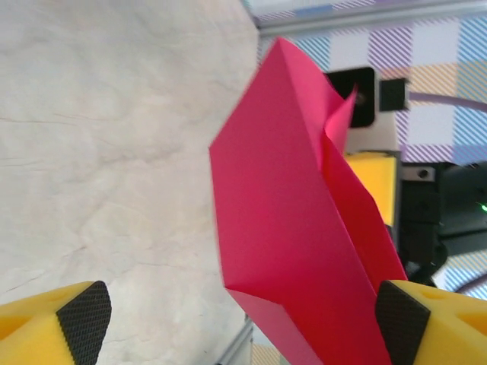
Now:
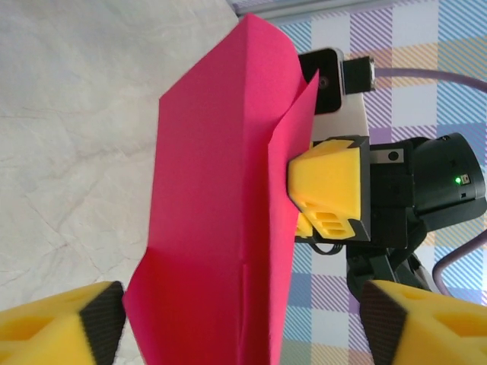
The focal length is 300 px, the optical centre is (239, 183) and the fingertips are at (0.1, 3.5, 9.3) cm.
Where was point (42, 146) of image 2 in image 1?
[68, 151]
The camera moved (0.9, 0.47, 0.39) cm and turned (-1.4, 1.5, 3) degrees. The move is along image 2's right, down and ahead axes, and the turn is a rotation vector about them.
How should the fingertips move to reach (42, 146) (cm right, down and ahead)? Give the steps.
Match in image 1: (68, 151)
Lens distortion: small, but the parallax is too slight for a reliable depth
Depth by eye ≈ 24.3 cm
Right of the camera ≈ -16.2 cm
Down from the camera ≈ -3.1 cm
From the fingertips = (right, down, depth) - fingertips = (-16.2, -3.1, 24.3) - (0.1, 3.5, 9.3) = (-16.3, -6.6, 15.0) cm
Is that point where the fingertips would close? no
